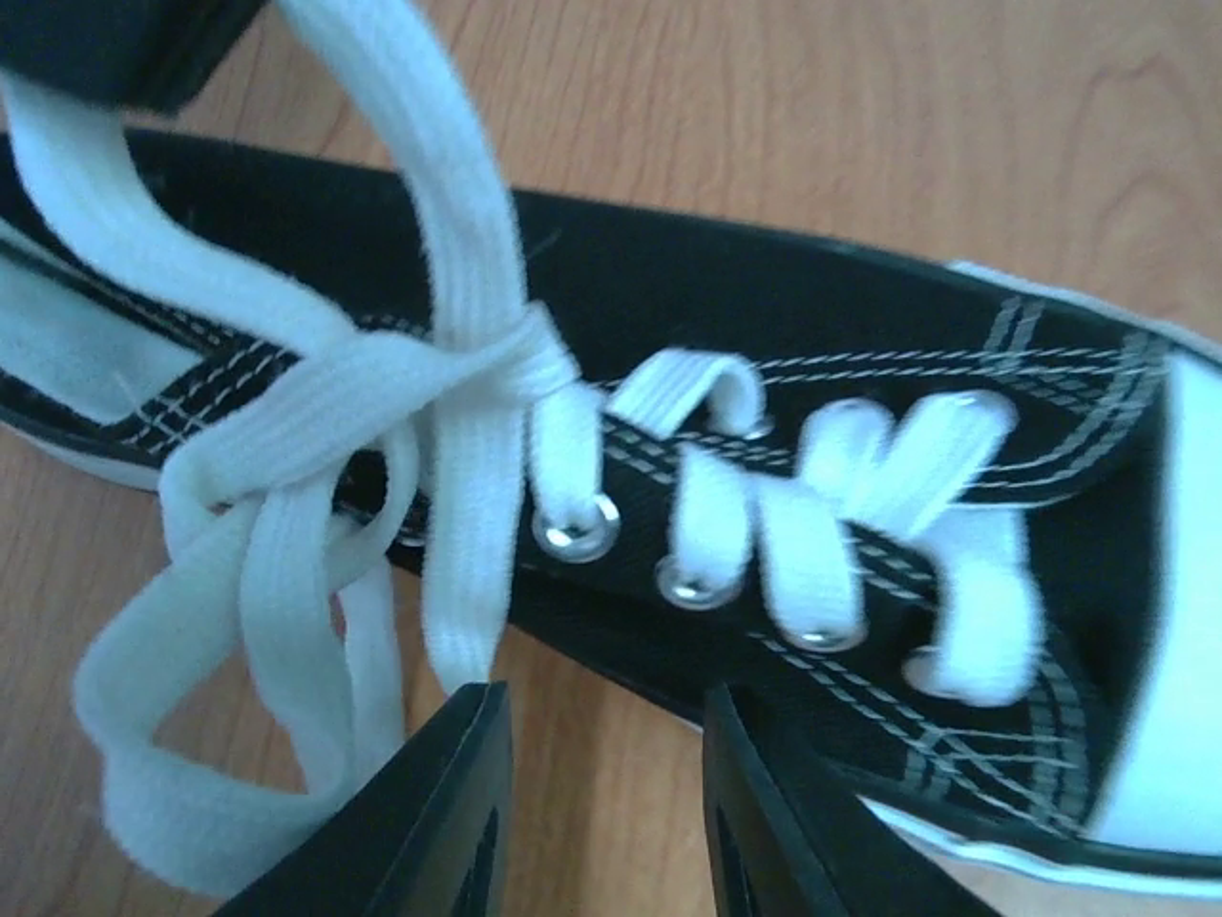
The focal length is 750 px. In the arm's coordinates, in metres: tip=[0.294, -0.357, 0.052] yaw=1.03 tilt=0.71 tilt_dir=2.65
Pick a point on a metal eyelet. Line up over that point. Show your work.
Metal eyelet: at (575, 545)
Where the gripper would land: (620, 715)
Gap right in the picture ≈ -0.003 m
Gap up in the picture ≈ 0.021 m
Picture right, in the arm's axes = (cos(yaw), sin(yaw)) = (cos(1.03), sin(1.03)) = (0.515, 0.857)
Picture up, in the arm's axes = (-sin(yaw), cos(yaw)) = (-0.857, 0.515)
Move = gap right · picture right + gap up · picture up = -0.003 · (0.515, 0.857) + 0.021 · (-0.857, 0.515) = (-0.020, 0.008) m
New position = tip + move = (0.294, -0.357) + (-0.020, 0.008) = (0.274, -0.349) m
Length of the move = √((-0.020)² + 0.008²) = 0.022 m
Lined up to begin with (within 0.02 m)? 0.022 ≥ 0.02, so no
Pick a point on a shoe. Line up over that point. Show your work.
Shoe: at (884, 491)
Where the gripper would land: (620, 715)
Gap right in the picture ≈ 0.035 m
Gap up in the picture ≈ 0.029 m
Picture right, in the arm's axes = (cos(yaw), sin(yaw)) = (cos(1.03), sin(1.03)) = (0.515, 0.857)
Picture up, in the arm's axes = (-sin(yaw), cos(yaw)) = (-0.857, 0.515)
Move = gap right · picture right + gap up · picture up = 0.035 · (0.515, 0.857) + 0.029 · (-0.857, 0.515) = (-0.007, 0.045) m
New position = tip + move = (0.294, -0.357) + (-0.007, 0.045) = (0.287, -0.312) m
Length of the move = √((-0.007)² + 0.045²) = 0.046 m
Lined up to begin with (within 0.02 m)? 0.046 ≥ 0.02, so no
